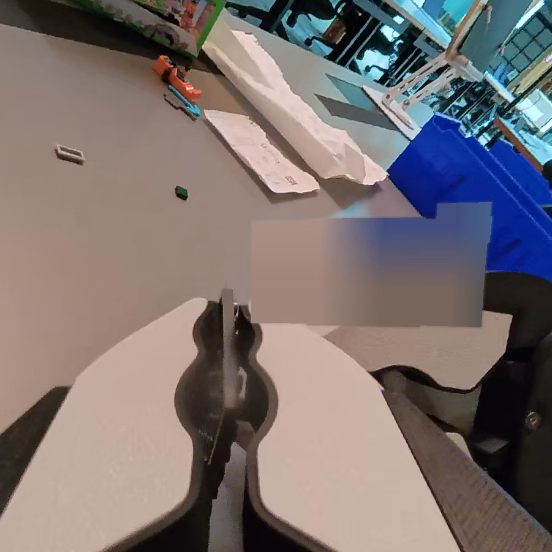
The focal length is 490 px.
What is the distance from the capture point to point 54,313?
206 millimetres

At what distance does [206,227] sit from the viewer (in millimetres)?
334

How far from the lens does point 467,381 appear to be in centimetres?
16.1

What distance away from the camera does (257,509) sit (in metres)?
0.067

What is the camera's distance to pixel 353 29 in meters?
4.044

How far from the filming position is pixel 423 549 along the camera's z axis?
0.209 feet

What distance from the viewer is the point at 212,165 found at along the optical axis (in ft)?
1.316

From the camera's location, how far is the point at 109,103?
35.8cm
